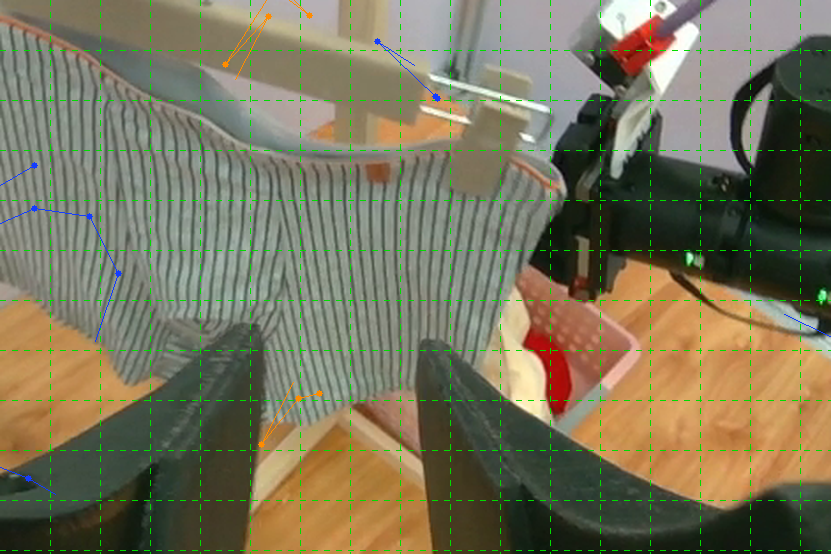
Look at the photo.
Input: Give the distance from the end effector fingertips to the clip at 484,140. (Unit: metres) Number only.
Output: 0.169
